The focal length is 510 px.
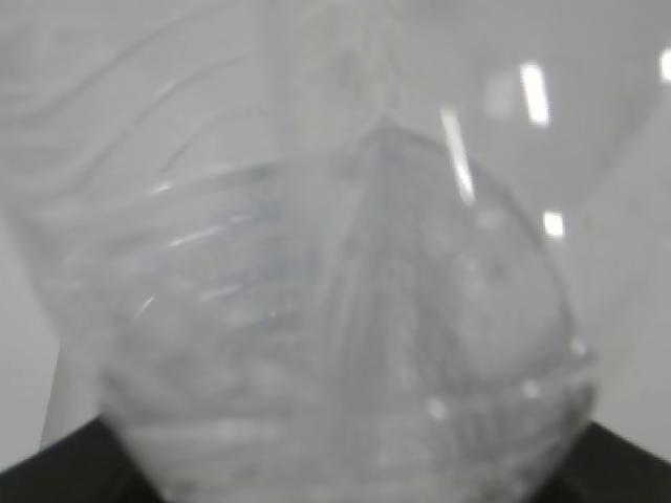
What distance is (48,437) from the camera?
0.359 meters

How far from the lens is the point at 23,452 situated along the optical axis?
1.156 feet

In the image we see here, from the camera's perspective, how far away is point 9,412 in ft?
1.126

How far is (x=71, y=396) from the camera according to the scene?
363 millimetres

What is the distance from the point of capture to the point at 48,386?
37.1 cm

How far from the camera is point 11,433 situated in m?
0.343

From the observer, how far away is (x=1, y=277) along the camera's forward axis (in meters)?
0.338

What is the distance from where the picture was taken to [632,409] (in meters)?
0.276

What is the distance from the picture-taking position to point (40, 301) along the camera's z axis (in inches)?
13.79
